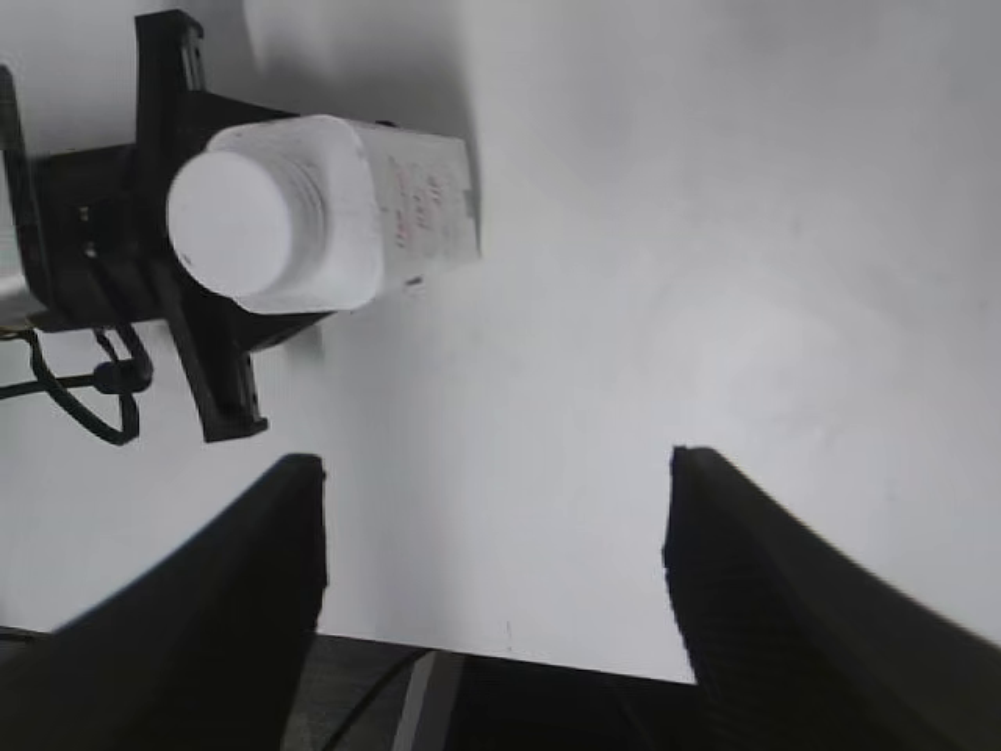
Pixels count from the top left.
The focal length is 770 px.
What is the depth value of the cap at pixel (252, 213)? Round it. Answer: 21 centimeters
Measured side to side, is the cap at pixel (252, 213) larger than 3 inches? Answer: No
